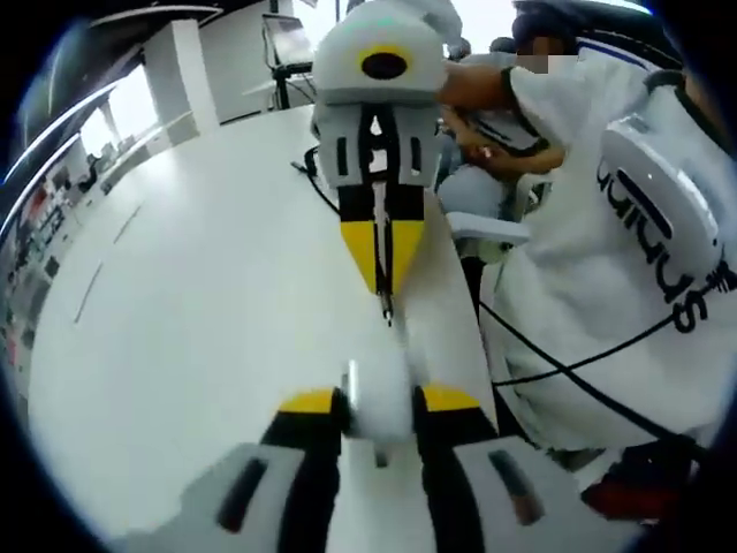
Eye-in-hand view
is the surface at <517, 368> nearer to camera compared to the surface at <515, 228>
Yes.
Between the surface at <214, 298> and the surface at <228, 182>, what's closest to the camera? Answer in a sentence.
Looking at the surface at <214, 298> and the surface at <228, 182>, the camera sits closer to the surface at <214, 298>.
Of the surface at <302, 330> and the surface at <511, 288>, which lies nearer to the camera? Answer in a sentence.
Out of the surface at <302, 330> and the surface at <511, 288>, closest to the camera is the surface at <302, 330>.
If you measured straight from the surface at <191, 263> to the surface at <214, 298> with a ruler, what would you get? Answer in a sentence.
A string stretched from the surface at <191, 263> to the surface at <214, 298> would measure 0.073 m.
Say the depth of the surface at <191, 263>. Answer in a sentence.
The camera is separated from the surface at <191, 263> by 0.213 m.
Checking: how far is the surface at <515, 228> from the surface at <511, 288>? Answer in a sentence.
The distance separating the surface at <515, 228> and the surface at <511, 288> is roughly 0.214 m.
